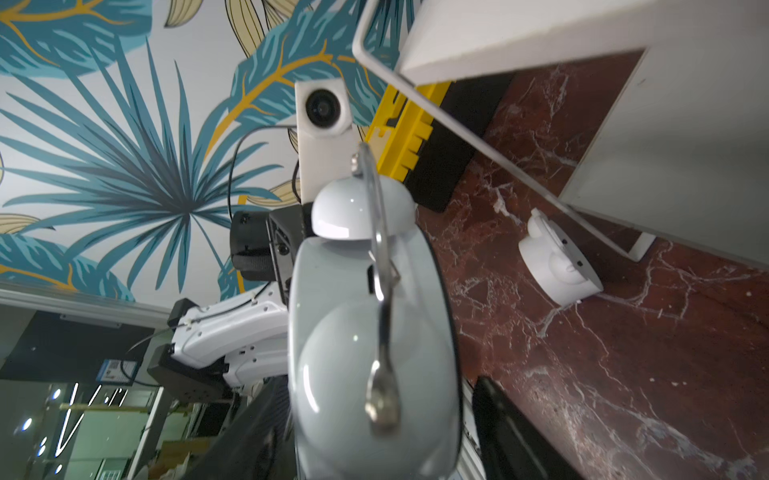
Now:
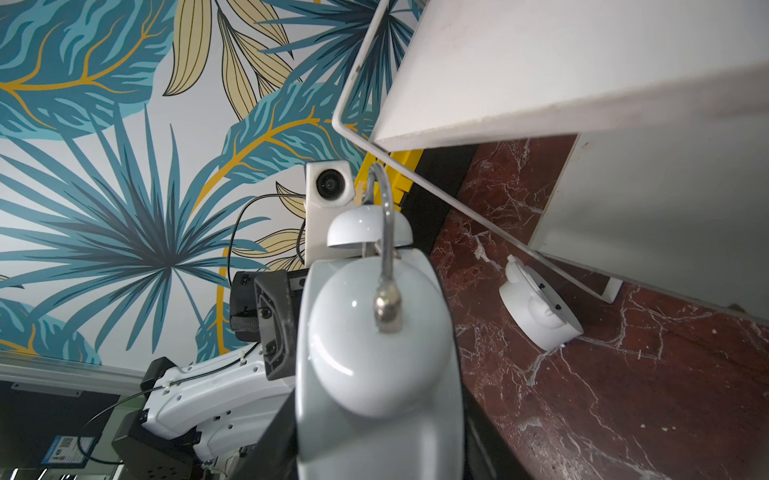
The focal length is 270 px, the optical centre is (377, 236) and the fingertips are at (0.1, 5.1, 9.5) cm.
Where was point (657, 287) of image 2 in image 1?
[695, 242]
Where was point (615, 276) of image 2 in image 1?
[649, 231]
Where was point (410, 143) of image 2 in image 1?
[438, 72]
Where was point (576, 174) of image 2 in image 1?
[626, 114]
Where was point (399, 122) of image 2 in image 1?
[431, 45]
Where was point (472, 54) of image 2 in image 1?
out of view
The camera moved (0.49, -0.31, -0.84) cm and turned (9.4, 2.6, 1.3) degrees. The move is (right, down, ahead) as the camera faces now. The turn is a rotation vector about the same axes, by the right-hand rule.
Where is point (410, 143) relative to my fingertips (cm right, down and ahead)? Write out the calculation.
Match in image 1: (438, 72)
Lens distortion: small, but non-square pixels can throw off triangulation
Depth ≈ 12.8 cm
Right of the camera ≈ 1.6 cm
Down from the camera ≈ -4.1 cm
Offset = (right, down, depth) − fingertips = (1.6, -4.1, 12.8) − (0.1, 5.1, 9.5) = (1.5, -9.2, 3.3) cm
Would the fingertips close on that exact spot? no
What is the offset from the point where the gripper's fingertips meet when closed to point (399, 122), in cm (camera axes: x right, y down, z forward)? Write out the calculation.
Match in image 1: (431, 45)
Lens distortion: small, but non-square pixels can throw off triangulation
Depth ≈ 13.3 cm
Right of the camera ≈ 1.0 cm
Down from the camera ≈ -5.3 cm
Offset = (right, down, depth) − fingertips = (1.0, -5.3, 13.3) − (0.1, 5.1, 9.5) = (0.9, -10.4, 3.8) cm
Would the fingertips close on that exact spot? no
